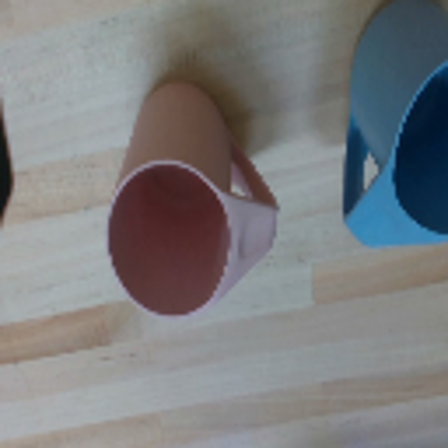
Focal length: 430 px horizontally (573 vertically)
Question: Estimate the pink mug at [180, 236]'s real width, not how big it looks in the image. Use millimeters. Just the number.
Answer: 108

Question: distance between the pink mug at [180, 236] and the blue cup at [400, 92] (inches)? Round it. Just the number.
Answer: 6

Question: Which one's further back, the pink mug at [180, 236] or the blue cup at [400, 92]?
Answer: pink mug

